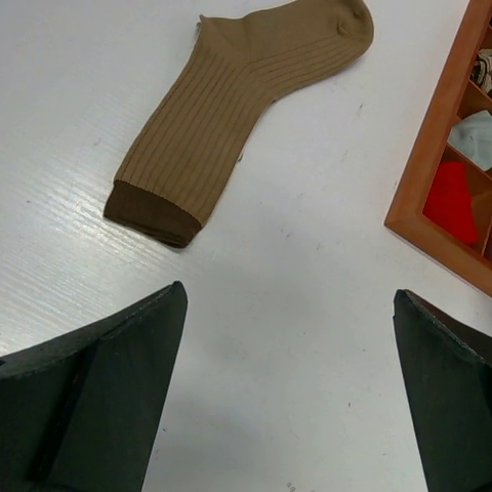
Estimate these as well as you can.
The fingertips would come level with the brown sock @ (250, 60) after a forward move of 28 centimeters.
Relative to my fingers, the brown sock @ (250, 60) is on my left.
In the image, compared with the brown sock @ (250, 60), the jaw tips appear lower.
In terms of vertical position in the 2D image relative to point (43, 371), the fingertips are further up.
